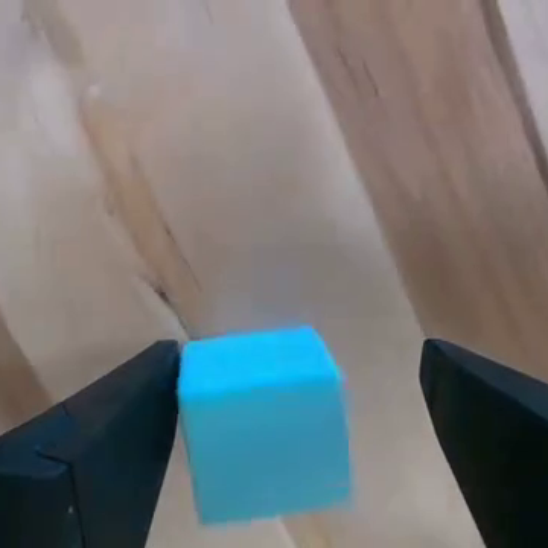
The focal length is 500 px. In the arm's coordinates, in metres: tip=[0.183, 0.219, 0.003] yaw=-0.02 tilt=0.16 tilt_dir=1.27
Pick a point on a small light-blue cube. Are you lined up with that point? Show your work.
Small light-blue cube: pixel (264, 419)
Going straight down, the gripper lands at: (308, 360)
Gap right in the image ~ -0.011 m
Gap up in the image ~ -0.003 m
Image right, in the arm's axes = (cos(yaw), sin(yaw)) = (cos(-0.02), sin(-0.02)) = (1.000, -0.020)
Image up, in the arm's axes = (-sin(yaw), cos(yaw)) = (0.020, 1.000)
Move = gap right * image right + gap up * image up = -0.011 * (1.000, -0.020) + (-0.003) * (0.020, 1.000) = (-0.011, -0.003) m
New position = tip + move = (0.183, 0.219) + (-0.011, -0.003) = (0.172, 0.216) m
Distance to move = sqrt((-0.011)**2 + (-0.003)**2) = 0.011 m
Lined up (within 0.02 m)? 0.011 < 0.02, so yes
